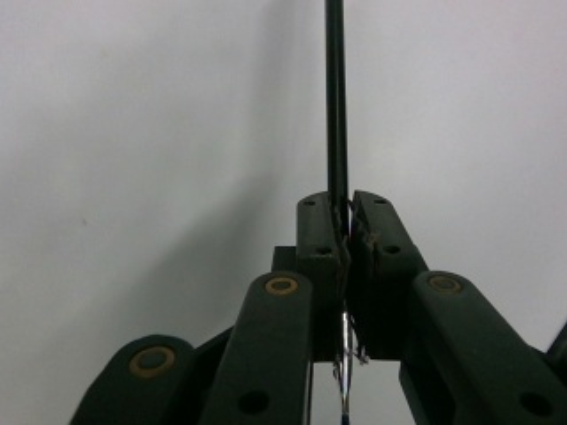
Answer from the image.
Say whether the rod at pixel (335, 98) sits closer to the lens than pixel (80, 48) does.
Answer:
yes
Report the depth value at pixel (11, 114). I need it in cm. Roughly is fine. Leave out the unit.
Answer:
15
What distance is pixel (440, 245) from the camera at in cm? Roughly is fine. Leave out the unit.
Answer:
16
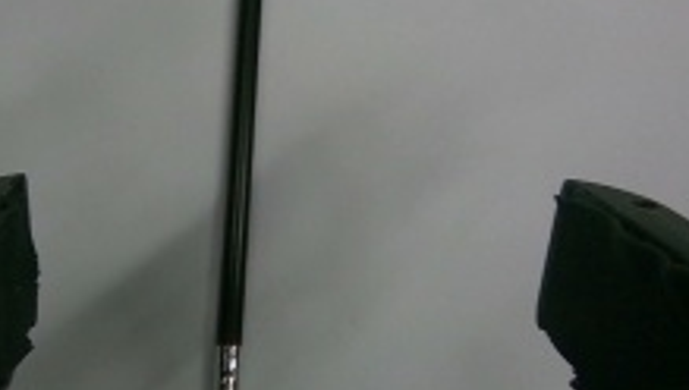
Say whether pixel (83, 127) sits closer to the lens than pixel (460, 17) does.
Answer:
yes
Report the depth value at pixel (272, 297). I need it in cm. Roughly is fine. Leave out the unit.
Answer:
17
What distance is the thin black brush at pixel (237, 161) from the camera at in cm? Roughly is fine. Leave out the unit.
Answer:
17
